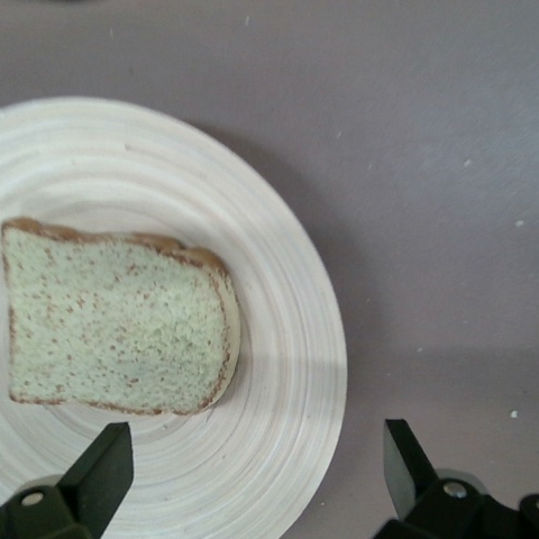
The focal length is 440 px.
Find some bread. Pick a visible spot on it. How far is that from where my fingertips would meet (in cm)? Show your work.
Where the fingertips would meet: at (258, 429), depth ≈ 16.4 cm
Bread: at (125, 319), depth ≈ 25.5 cm
Ahead = object depth − fingertip depth = 25.5 − 16.4 = 9.1 cm
Right of the fingertips ≈ -8.4 cm
Down from the fingertips ≈ -3.1 cm
Straight-line distance = √(ahead² + right² + down²) = √(9.1² + (-8.4)² + (-3.1)²) = 12.8 cm
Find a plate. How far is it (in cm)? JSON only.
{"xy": [233, 471], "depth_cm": 27.1}
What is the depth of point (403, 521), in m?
0.088
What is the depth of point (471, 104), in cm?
24.2
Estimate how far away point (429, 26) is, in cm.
23.8
